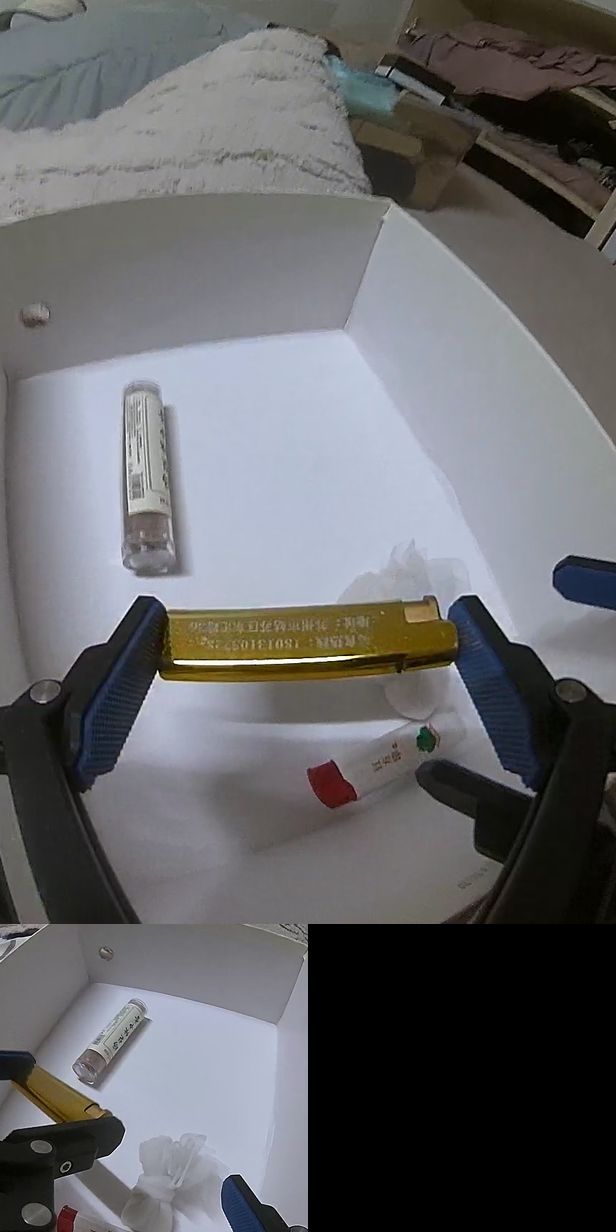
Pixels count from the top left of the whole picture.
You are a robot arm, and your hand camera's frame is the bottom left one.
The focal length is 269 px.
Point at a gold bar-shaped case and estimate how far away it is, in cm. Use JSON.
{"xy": [61, 1099], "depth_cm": 13.1}
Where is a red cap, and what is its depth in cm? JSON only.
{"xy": [66, 1222], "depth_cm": 18.5}
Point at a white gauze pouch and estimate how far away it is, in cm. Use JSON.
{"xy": [166, 1186], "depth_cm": 17.6}
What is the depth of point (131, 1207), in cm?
18.0
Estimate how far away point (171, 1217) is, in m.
0.176
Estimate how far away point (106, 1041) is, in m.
0.248
